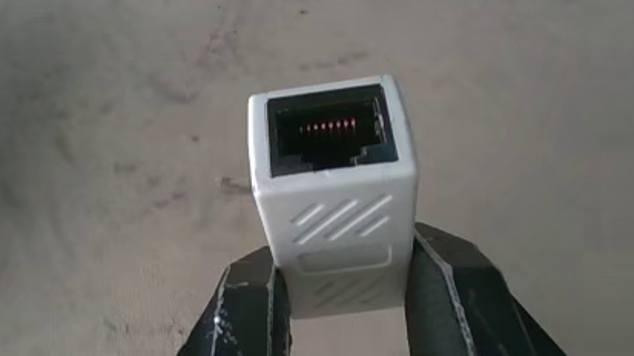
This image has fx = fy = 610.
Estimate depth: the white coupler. ~3.1 in.
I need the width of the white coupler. ~0.8 in.
